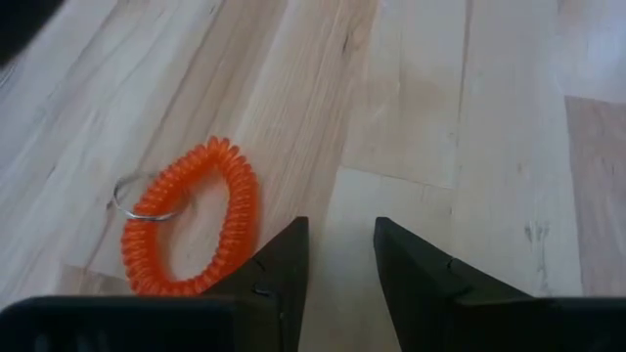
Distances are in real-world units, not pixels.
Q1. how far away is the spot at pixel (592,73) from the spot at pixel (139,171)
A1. Close to 17.2 cm.

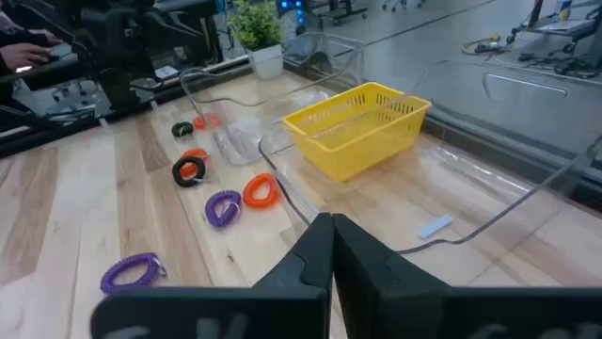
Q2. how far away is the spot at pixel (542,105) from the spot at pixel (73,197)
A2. Close to 60.0 cm.

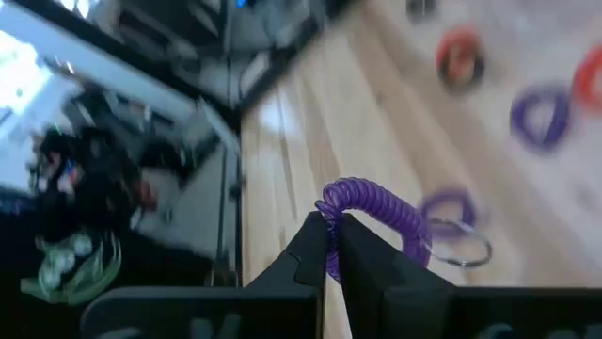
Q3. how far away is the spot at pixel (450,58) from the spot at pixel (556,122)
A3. Close to 14.5 cm.

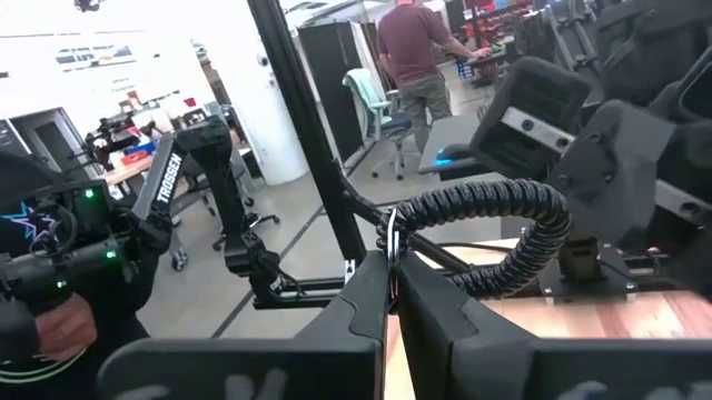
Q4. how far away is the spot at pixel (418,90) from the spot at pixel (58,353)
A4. Close to 294.9 cm.

